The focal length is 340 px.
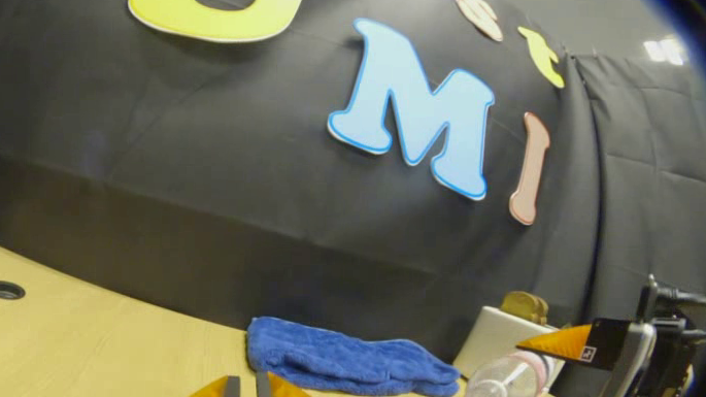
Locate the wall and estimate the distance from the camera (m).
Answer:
(499, 252), 0.687 m

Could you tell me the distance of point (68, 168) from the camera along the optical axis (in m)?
0.36

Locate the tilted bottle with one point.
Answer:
(502,387)

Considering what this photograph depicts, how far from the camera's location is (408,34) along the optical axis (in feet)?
2.13

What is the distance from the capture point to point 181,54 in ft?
1.47

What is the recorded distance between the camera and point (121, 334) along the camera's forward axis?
0.28 metres

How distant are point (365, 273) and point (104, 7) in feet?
2.34

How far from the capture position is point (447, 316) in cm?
62.6

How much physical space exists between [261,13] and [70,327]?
62.7 cm

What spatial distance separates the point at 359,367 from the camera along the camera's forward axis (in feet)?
1.30

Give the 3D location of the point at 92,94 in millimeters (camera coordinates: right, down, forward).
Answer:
(-386, -208, 376)

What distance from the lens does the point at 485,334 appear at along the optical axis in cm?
58.6

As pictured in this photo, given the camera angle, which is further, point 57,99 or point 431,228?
point 431,228

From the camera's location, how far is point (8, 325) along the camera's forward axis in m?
0.16

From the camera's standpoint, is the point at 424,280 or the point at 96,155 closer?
the point at 96,155

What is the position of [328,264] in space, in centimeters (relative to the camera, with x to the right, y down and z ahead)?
(-3.8, 12.2, 52.9)

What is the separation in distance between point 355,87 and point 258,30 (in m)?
0.20

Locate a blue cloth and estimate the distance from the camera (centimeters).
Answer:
[347, 360], 41.1 centimeters

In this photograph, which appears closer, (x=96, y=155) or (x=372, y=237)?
(x=96, y=155)

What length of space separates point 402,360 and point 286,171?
0.41 metres
